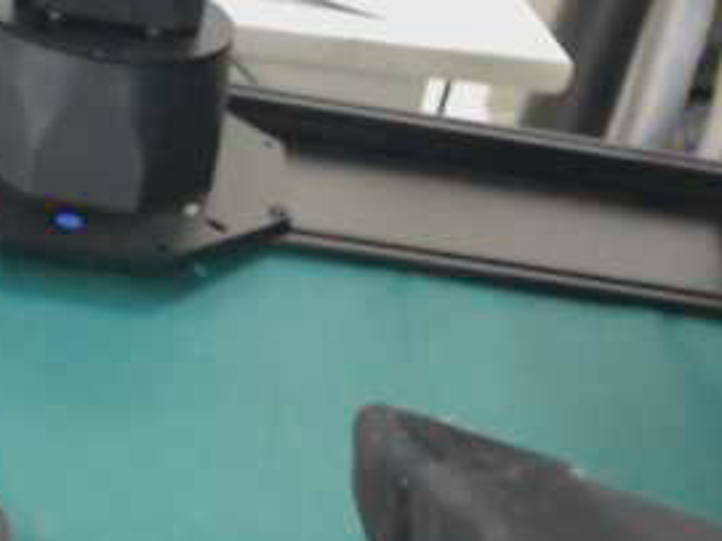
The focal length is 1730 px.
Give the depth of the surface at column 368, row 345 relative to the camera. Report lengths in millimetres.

It's roughly 790 millimetres from the lens.

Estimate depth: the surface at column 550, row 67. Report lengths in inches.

Around 53.4 inches.

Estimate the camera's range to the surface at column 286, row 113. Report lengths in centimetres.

Looks like 98.8 centimetres.

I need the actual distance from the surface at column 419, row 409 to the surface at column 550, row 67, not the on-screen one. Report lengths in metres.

roughly 0.655 metres

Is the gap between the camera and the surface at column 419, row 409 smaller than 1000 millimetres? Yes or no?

yes

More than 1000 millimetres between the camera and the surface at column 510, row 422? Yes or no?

no

